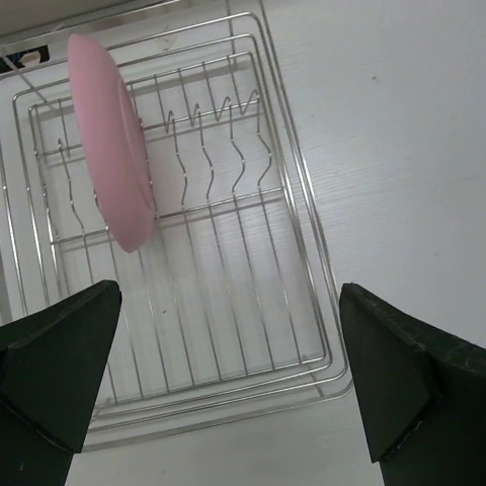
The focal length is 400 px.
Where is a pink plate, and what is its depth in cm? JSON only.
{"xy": [110, 129], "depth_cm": 29.0}
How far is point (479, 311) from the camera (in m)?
0.446
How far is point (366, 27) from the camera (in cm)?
48.7
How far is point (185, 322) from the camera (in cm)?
46.7
